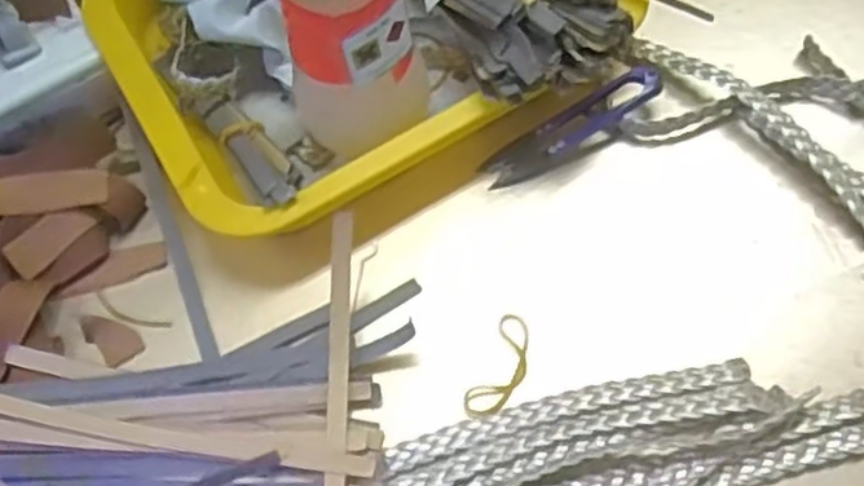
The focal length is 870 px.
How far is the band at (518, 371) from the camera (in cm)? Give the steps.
Edges: (522, 317), (474, 418)
Real span across the line of sight ≈ 5.0 cm
Span in the image = sqrt((522 - 474)^2 + (418 - 317)^2) = 112 px
Depth = focal length * real span / span in the image = 870 * 5.0 / 112 = 38.8 cm
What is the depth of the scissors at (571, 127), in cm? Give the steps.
Edges: (490, 187), (662, 80)
Real span across the line of sight ≈ 10.2 cm
Span in the image = sqrt((662 - 490)^2 + (187 - 80)^2) = 203 px
Depth = focal length * real span / span in the image = 870 * 10.2 / 203 = 43.7 cm
